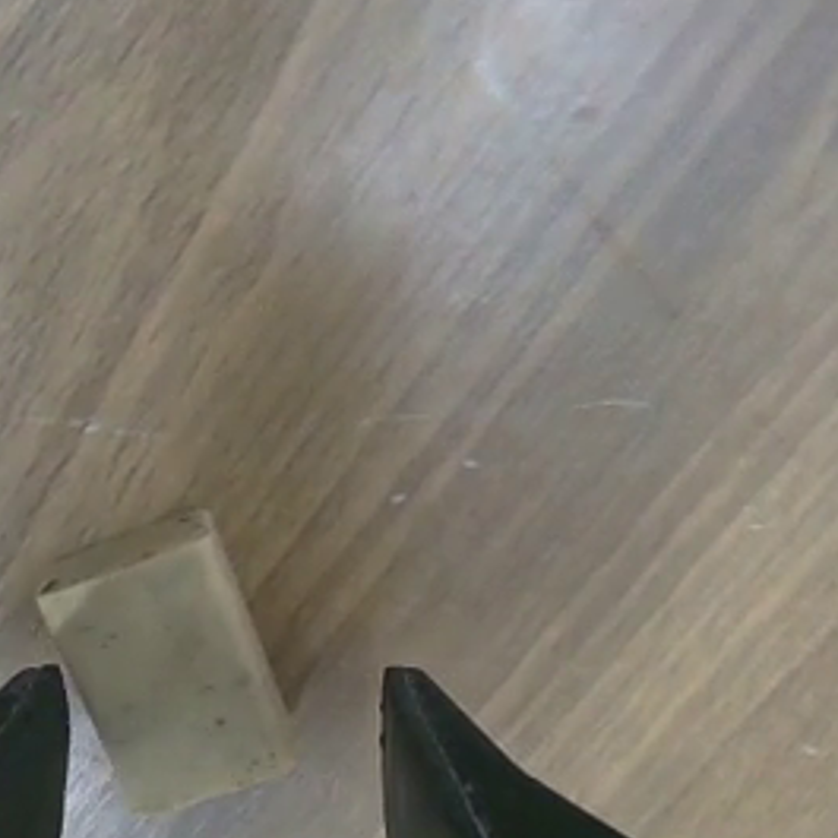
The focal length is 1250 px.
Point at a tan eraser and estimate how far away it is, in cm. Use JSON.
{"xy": [147, 611], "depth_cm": 14.3}
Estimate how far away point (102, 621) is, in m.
0.144
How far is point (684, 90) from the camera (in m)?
0.143
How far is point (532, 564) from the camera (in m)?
0.160
